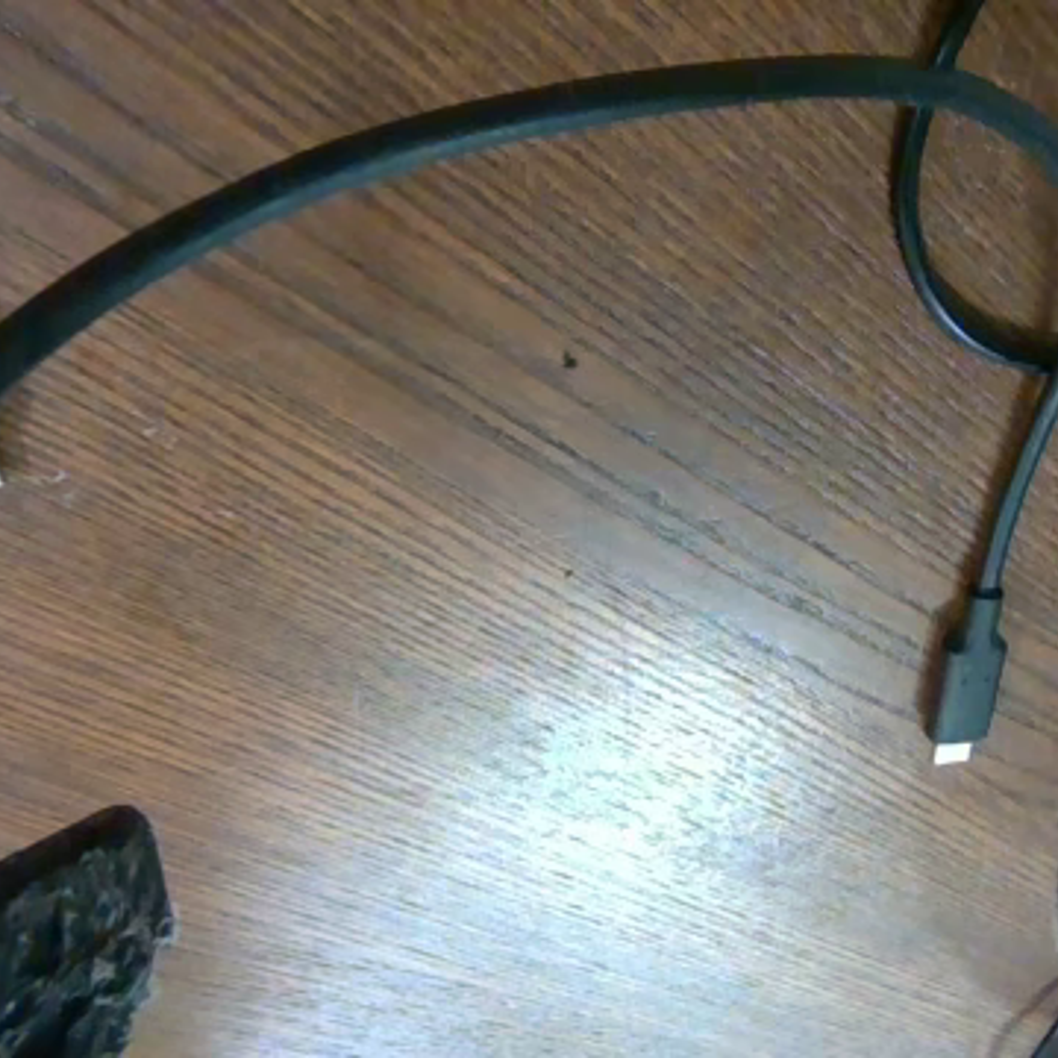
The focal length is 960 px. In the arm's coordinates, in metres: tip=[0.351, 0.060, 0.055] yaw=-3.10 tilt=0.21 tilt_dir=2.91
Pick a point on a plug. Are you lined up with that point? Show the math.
Plug: at (977, 648)
Spot straight below the gripper: (547, 541)
Offset right in the image ≈ 0.080 m
Offset up in the image ≈ -0.030 m
Image right, in the arm's axes = (cos(yaw), sin(yaw)) = (cos(-3.10), sin(-3.10)) = (-0.999, -0.042)
Image up, in the arm's axes = (-sin(yaw), cos(yaw)) = (0.042, -0.999)
Move = offset right × image right + offset up × image up = 0.080 × (-0.999, -0.042) + (-0.030) × (0.042, -0.999) = (-0.081, 0.027) m
Goal = tip + move = (0.351, 0.060) + (-0.081, 0.027) = (0.270, 0.087) m
Length of the move = √((-0.081)² + 0.027²) = 0.085 m
Lined up (within 0.02 m)? 0.085 ≥ 0.02, so no
